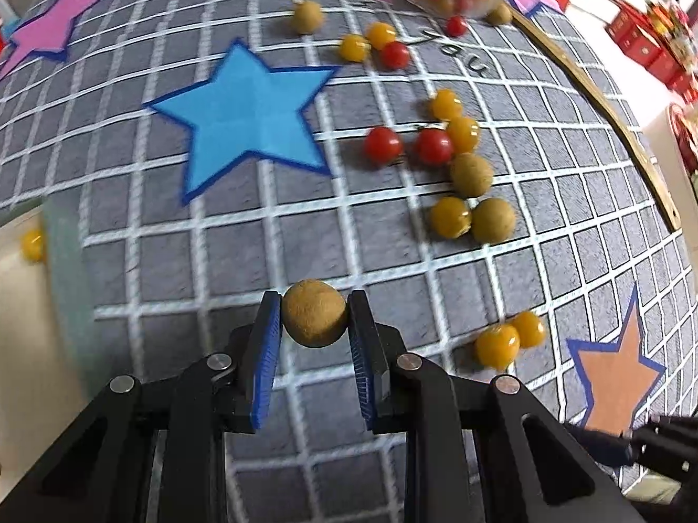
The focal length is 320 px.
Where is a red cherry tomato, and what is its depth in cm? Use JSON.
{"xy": [383, 146], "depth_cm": 16.9}
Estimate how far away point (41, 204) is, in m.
0.134
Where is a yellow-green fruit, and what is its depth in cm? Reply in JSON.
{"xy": [313, 307], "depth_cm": 11.0}
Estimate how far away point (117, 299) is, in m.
0.148
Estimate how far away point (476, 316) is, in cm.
15.3
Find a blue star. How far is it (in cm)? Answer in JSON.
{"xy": [246, 110], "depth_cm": 19.2}
